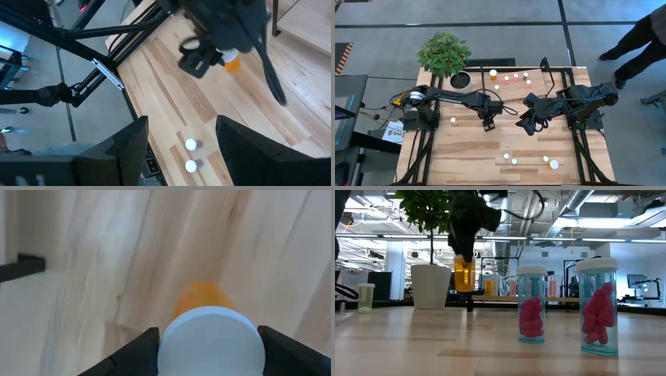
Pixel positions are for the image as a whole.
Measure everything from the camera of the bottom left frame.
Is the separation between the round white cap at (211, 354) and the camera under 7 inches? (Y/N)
Y.
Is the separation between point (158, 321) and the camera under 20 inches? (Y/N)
Y.
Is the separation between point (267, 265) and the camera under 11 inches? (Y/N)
Y.
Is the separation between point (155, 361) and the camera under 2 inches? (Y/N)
N.
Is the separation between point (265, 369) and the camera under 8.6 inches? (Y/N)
Y.
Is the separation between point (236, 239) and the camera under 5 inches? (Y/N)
N.
